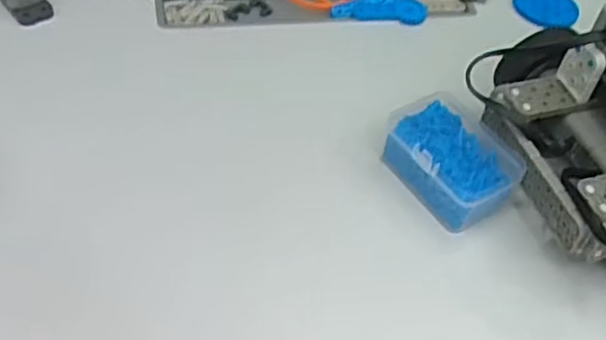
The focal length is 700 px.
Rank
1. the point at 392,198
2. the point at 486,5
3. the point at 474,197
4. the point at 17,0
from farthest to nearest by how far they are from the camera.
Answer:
the point at 486,5
the point at 17,0
the point at 392,198
the point at 474,197

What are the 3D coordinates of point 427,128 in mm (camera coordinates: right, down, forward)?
(73, -24, 406)

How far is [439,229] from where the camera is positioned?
1.305 ft

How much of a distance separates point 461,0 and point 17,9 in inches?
12.77

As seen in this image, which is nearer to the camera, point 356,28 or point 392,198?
point 392,198

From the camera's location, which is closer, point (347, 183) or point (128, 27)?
point (347, 183)

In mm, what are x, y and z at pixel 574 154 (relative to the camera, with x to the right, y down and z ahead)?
(160, -9, 406)

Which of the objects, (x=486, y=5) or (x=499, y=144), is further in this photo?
(x=486, y=5)

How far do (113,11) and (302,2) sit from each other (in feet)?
0.450

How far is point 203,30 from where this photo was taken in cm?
49.5

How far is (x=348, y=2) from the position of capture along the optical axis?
51.9cm

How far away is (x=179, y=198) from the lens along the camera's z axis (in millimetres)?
423

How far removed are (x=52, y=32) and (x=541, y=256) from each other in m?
0.344

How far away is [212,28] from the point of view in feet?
1.633

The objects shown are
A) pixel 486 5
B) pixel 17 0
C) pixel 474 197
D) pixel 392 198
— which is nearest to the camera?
pixel 474 197

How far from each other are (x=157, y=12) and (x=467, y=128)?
23.5 centimetres

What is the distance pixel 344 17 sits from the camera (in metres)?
0.514

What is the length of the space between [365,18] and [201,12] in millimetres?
120

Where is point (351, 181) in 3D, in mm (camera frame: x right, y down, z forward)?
(30, 7, 429)

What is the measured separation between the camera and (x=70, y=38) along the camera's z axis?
0.470 meters

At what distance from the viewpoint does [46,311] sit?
387 millimetres

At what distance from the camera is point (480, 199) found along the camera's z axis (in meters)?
0.380

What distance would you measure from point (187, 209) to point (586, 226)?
225mm
